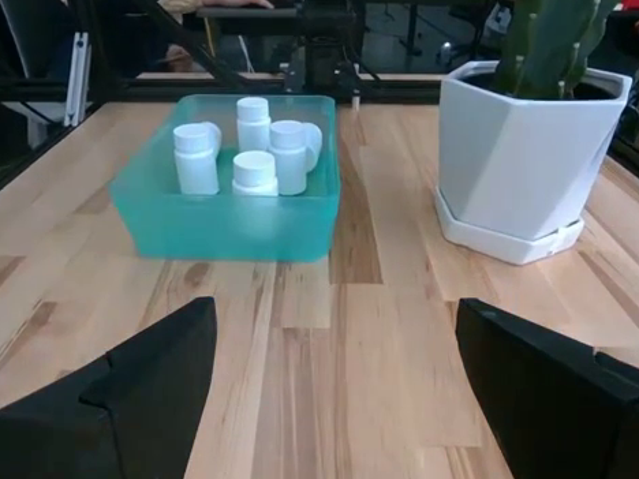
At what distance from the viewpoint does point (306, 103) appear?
551mm

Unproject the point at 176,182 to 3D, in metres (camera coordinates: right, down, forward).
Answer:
(-0.160, -0.064, 0.490)

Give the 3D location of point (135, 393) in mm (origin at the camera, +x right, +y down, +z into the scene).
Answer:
(-27, 22, 63)

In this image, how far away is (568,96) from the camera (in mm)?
348

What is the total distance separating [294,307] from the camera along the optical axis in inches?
13.21

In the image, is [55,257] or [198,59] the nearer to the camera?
[55,257]

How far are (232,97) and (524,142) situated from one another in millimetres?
342

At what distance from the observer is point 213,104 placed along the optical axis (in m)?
0.55

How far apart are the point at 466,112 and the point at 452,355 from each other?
0.18 meters

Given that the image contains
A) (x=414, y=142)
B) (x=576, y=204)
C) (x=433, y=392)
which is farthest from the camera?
(x=414, y=142)

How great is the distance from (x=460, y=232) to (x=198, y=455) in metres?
0.28

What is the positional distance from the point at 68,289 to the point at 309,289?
0.19m

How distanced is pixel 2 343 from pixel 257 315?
0.18 m

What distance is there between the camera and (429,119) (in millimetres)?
677

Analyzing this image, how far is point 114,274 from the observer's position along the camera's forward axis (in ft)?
1.18

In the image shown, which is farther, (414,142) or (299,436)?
(414,142)

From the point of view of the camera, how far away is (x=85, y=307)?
32.7 centimetres

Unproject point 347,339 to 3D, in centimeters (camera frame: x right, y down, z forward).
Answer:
(1.9, 7.0, 31.2)

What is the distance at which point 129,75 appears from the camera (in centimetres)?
75.2

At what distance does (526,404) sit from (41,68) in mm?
911

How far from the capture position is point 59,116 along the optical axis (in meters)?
0.68

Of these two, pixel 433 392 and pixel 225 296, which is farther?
pixel 225 296

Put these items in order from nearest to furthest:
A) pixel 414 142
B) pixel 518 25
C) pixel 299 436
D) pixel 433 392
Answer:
pixel 299 436
pixel 433 392
pixel 518 25
pixel 414 142
